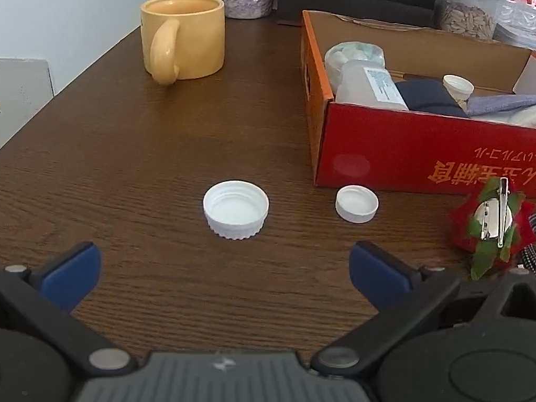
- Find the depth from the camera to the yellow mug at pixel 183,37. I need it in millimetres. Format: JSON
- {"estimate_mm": 399}
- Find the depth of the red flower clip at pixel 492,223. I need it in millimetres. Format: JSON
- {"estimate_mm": 204}
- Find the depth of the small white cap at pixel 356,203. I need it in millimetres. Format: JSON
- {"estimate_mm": 256}
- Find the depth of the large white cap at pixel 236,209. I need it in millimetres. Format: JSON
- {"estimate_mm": 244}
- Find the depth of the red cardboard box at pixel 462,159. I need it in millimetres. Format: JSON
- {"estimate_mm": 250}
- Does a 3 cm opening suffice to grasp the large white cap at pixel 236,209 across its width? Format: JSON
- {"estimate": false}
